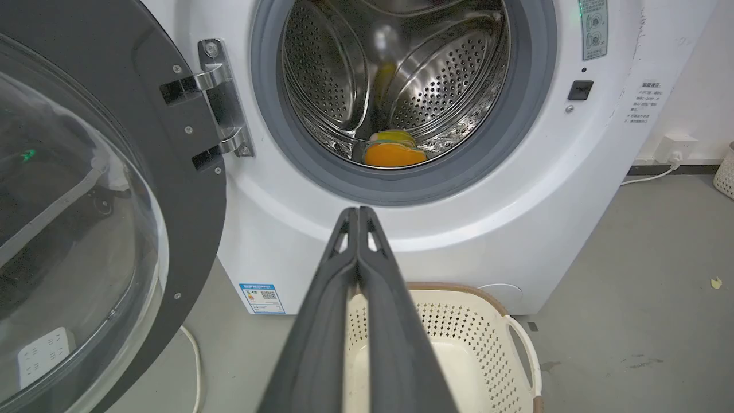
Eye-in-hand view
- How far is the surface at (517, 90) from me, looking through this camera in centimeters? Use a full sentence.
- The range from the camera to the surface at (517, 90) is 32.9 centimeters.
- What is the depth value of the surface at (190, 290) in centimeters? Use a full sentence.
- In camera coordinates, the surface at (190, 290) has a depth of 34.0 centimeters.
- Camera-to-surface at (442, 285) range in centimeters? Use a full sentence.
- The picture puts the surface at (442, 285) at a depth of 49.8 centimeters.
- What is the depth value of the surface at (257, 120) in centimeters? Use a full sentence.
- Along the camera's viewing axis, the surface at (257, 120) is 35.3 centimeters out.
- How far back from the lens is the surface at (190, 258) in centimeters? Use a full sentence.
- Relative to the camera, the surface at (190, 258) sits at a depth of 32.5 centimeters.
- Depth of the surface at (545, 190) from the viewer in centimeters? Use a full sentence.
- Relative to the camera, the surface at (545, 190) sits at a depth of 37.9 centimeters.
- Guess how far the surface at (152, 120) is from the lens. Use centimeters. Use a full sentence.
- The camera is separated from the surface at (152, 120) by 25.2 centimeters.
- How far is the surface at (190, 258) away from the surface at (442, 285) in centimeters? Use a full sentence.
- Going straight from the surface at (190, 258) to the surface at (442, 285) covers 39.3 centimeters.
